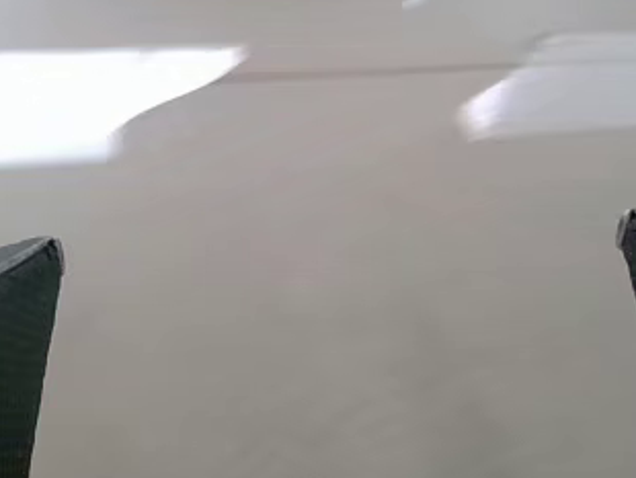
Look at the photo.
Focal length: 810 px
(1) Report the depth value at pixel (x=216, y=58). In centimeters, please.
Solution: The camera is 26.6 cm from pixel (x=216, y=58).
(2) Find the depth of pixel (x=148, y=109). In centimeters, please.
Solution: Pixel (x=148, y=109) sits about 24.2 cm away.
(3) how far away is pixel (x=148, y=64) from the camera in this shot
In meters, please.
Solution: Roughly 0.260 m from the viewpoint.
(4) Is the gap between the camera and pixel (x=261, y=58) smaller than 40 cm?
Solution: yes
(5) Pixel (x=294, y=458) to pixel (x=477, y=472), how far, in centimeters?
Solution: ~3.4 cm
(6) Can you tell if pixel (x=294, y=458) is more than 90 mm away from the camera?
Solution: yes
